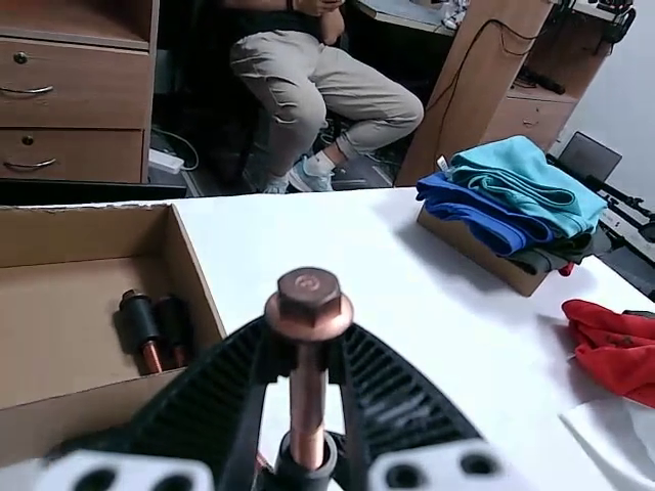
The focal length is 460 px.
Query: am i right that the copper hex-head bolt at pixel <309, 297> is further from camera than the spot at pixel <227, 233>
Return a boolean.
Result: False
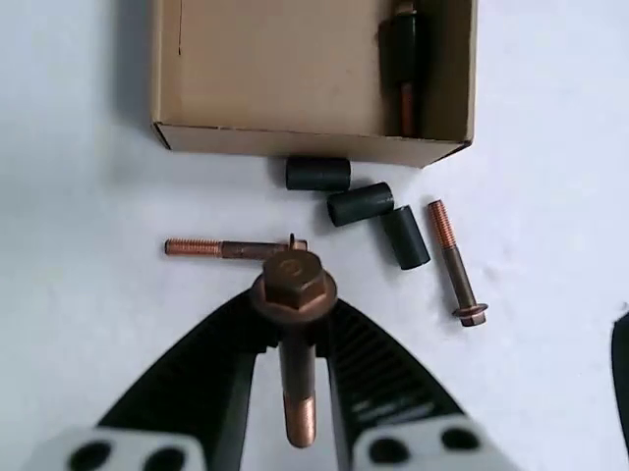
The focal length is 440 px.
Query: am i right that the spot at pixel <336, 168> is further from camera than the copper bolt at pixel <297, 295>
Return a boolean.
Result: True
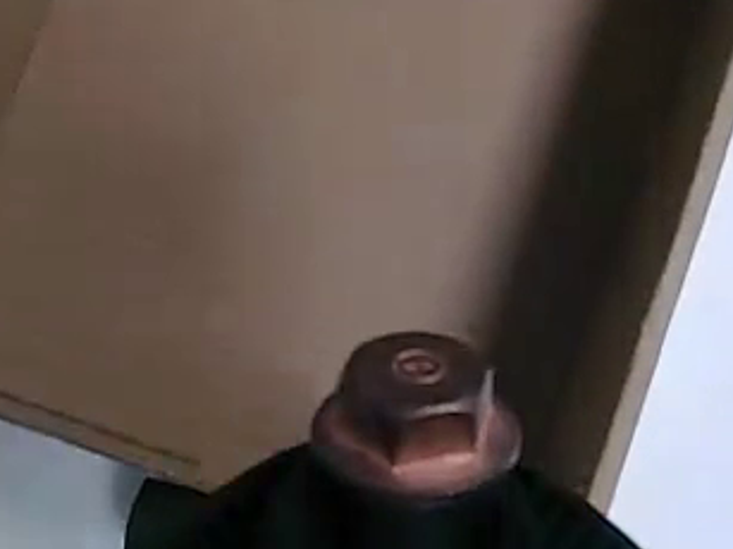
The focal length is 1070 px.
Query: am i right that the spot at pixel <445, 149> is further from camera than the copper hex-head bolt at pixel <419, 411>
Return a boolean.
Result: True
